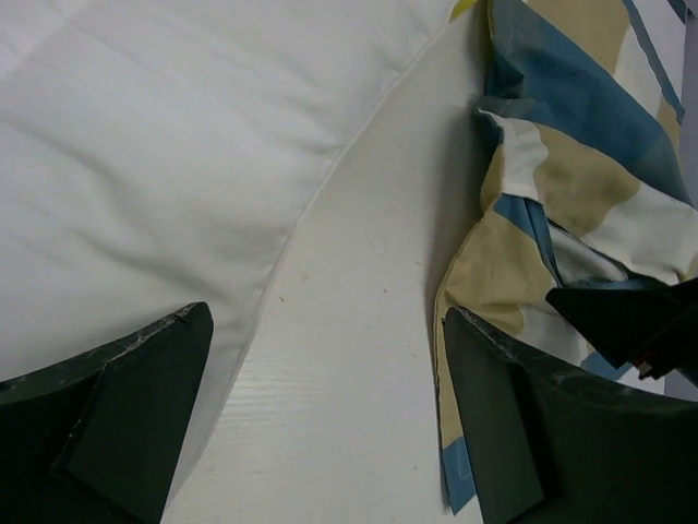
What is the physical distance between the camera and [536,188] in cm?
31.6

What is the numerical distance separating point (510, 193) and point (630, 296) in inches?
5.22

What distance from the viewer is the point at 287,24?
171 millimetres

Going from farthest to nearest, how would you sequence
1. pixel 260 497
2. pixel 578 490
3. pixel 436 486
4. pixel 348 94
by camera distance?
pixel 436 486 → pixel 260 497 → pixel 348 94 → pixel 578 490

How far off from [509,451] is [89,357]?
0.095m

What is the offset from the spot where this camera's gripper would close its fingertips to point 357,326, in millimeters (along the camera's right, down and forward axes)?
(16, 23, 135)

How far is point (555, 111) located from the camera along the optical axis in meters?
0.386

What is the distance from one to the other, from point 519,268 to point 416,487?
0.603ft

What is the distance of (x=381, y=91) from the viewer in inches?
8.65

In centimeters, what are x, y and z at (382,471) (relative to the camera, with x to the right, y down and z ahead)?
(2.9, 14.5, 30.1)

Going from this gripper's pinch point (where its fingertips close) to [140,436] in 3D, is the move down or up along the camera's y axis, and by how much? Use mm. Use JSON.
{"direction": "down", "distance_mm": 23}

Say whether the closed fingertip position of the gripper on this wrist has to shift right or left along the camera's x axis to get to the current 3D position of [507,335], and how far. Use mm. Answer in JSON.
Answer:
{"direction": "right", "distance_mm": 48}

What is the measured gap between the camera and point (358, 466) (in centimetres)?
28.8

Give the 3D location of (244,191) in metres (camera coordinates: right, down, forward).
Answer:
(-0.037, -0.029, 0.165)

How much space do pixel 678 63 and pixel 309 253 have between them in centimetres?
72.1

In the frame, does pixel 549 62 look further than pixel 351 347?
Yes

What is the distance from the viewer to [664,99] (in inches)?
24.13

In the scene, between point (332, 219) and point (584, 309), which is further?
point (584, 309)

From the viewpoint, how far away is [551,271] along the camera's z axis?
0.354 metres

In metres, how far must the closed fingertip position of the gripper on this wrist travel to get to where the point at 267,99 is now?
0.087

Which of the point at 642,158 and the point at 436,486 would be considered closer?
the point at 436,486

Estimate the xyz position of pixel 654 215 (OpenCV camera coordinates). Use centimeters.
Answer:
(33.7, -5.4, 45.5)

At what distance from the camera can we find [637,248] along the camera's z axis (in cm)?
46.8

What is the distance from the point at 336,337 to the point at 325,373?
0.024 m

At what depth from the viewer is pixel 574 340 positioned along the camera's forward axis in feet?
1.494

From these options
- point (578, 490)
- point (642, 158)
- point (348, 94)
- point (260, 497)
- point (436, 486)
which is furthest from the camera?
point (642, 158)
